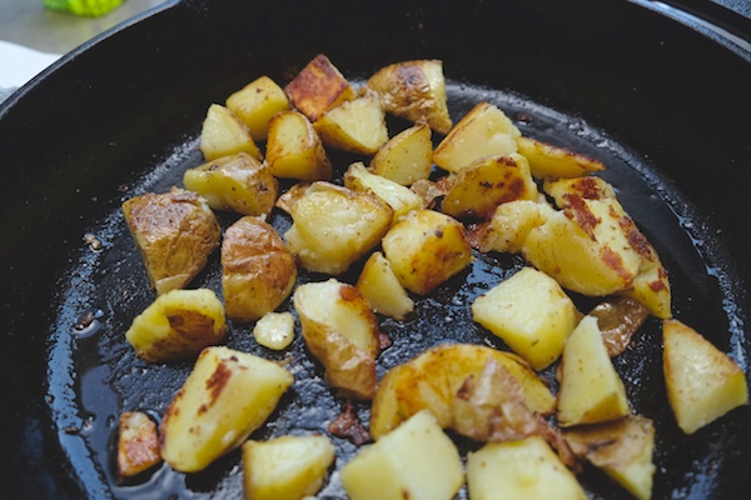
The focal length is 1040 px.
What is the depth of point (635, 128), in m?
0.456
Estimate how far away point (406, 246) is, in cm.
37.2
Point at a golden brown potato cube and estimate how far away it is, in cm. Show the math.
Position in the image: (341, 334)
Opposite edges: (317, 283), (368, 398)
Span in pixels = sqrt((368 - 317)^2 + (398 - 283)^2) = 126 px
Real span ≈ 4.2 cm
Distance from the camera = focal length * real span / span in pixels = 1040 * 4.2 / 126 = 34.7 cm
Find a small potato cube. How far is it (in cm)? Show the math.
Position in the image: (219, 406)
Opposite edges: (164, 460), (267, 360)
Span in pixels = sqrt((267 - 164)^2 + (460 - 360)^2) = 144 px
Real span ≈ 4.6 cm
Distance from the camera = focal length * real span / span in pixels = 1040 * 4.6 / 144 = 33.2 cm
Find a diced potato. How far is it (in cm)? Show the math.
Position in the image: (446, 384)
Opposite edges: (376, 396), (533, 371)
Span in pixels = sqrt((533 - 376)^2 + (396 - 371)^2) = 159 px
Real span ≈ 5.1 cm
Distance from the camera = focal length * real span / span in pixels = 1040 * 5.1 / 159 = 33.4 cm
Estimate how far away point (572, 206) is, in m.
0.369
